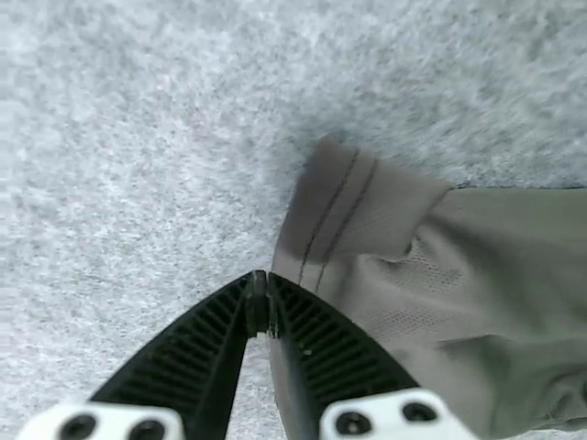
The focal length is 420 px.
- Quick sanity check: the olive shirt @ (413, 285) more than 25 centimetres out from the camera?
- No
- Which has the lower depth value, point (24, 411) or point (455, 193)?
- Point (455, 193)
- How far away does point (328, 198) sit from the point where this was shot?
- Approximately 13.4 centimetres
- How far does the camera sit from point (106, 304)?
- Approximately 17.3 centimetres
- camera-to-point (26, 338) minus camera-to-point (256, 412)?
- Approximately -4.6 centimetres
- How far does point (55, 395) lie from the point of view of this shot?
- Approximately 21.2 centimetres
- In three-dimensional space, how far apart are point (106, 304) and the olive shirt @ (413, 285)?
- Approximately 12.2 centimetres
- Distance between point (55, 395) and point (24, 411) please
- Approximately 2.6 centimetres
